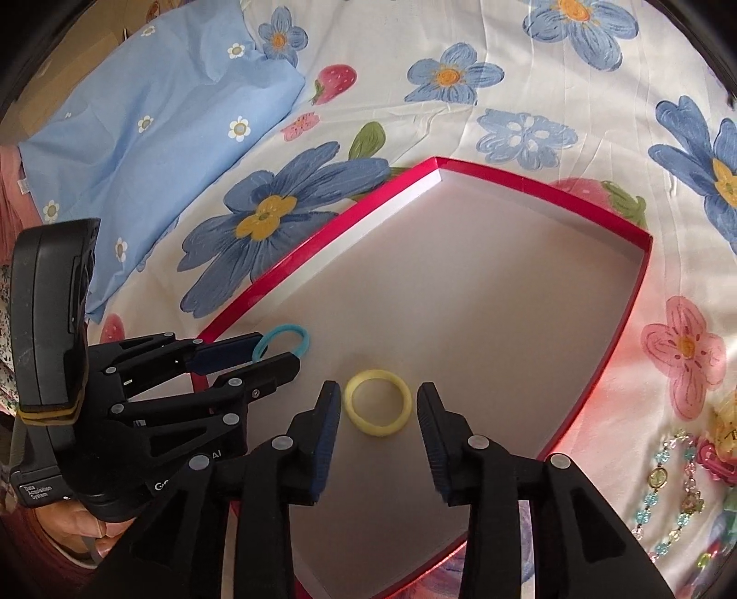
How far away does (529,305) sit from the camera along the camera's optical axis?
0.498 ft

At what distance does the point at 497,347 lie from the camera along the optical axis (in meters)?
0.145

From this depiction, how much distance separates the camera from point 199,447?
0.079 meters

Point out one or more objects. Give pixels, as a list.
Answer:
- beaded bracelet [672,488]
- yellow hair tie [377,403]

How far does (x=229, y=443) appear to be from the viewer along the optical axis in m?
0.090

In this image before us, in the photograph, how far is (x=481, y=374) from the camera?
5.50 inches

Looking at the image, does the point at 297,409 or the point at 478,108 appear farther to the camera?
the point at 478,108

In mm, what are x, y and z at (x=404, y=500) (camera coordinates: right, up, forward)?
(14, -88, 113)

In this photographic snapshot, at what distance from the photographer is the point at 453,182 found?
243 millimetres

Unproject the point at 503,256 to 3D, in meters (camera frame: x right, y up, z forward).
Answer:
(0.089, 0.040, 0.178)

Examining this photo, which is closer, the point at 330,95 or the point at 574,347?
the point at 574,347

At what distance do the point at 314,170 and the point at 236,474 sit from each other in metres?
0.344

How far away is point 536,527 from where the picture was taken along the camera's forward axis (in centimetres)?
5.4

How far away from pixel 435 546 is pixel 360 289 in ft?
0.557

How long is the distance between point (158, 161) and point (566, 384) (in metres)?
0.645

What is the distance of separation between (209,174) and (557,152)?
543mm

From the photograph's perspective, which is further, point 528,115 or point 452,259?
point 528,115

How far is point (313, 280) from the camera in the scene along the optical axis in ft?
0.741
